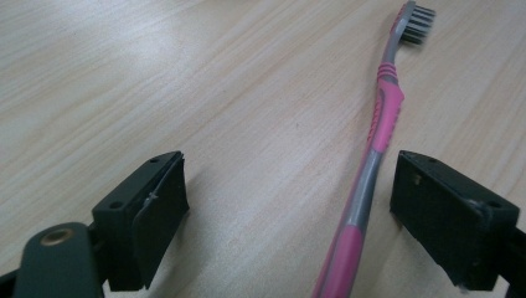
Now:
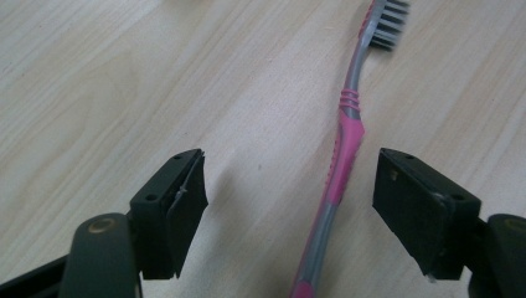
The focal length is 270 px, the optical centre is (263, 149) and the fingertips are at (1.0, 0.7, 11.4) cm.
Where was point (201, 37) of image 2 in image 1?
[247, 23]
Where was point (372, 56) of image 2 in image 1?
[403, 49]
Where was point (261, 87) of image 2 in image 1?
[300, 62]
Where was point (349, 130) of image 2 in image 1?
[390, 93]
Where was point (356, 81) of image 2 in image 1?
[393, 58]
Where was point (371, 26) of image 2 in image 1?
[404, 19]
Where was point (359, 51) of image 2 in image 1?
[394, 36]
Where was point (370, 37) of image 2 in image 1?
[403, 28]
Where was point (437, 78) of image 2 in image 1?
[465, 70]
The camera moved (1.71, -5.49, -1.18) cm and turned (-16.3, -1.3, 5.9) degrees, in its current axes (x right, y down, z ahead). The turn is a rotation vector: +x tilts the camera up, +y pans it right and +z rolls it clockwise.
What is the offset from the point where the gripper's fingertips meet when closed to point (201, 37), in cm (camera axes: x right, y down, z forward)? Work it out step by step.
Same point in image 1: (247, 23)
Lens distortion: small
With the camera's turn undone = (247, 23) rotated by (16.3, 1.3, -5.9) degrees = (231, -85)
Disparity in y = -85 − 37 = -122 px
Pixels from centre = -85 − 149 = -234 px
Depth = (focal length × move down − pixels from centre × move ahead) ÷ disparity = (270 × (-5.49) − (-234) × (-1.18)) ÷ (-122) = (-1482.3 − 276.12) ÷ (-122) = -1758.42 ÷ (-122) = 14.4 cm
Right of the camera = (x − centre x) × depth ÷ focal length = (201 − 263) × 14.4 ÷ 270 = -3.3 cm
Down from the camera = (y − centre y) × depth ÷ focal length = (37 − 149) × 14.4 ÷ 270 = -6.0 cm
From the fingertips = (right, down, depth) − fingertips = (-3.3, -6.0, 14.4) − (1.0, 0.7, 11.4) = (-4.3, -6.7, 3.0) cm
Would the fingertips close on that exact spot? no
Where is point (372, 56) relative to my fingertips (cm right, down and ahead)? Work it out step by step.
Same point in image 1: (403, 49)
Lens distortion: small
With the camera's turn undone = (403, 49) rotated by (16.3, 1.3, -5.9) degrees = (419, -72)
Disparity in y = -72 − 56 = -128 px
Pixels from centre = -72 − 149 = -221 px
Depth = (focal length × move down − pixels from centre × move ahead) ÷ disparity = (270 × (-5.49) − (-221) × (-1.18)) ÷ (-128) = (-1482.3 − 260.78) ÷ (-128) = -1743.08 ÷ (-128) = 13.6 cm
Right of the camera = (x − centre x) × depth ÷ focal length = (372 − 263) × 13.6 ÷ 270 = 5.5 cm
Down from the camera = (y − centre y) × depth ÷ focal length = (56 − 149) × 13.6 ÷ 270 = -4.7 cm
From the fingertips = (right, down, depth) − fingertips = (5.5, -4.7, 13.6) − (1.0, 0.7, 11.4) = (4.5, -5.4, 2.2) cm
Would the fingertips close on that exact spot? no
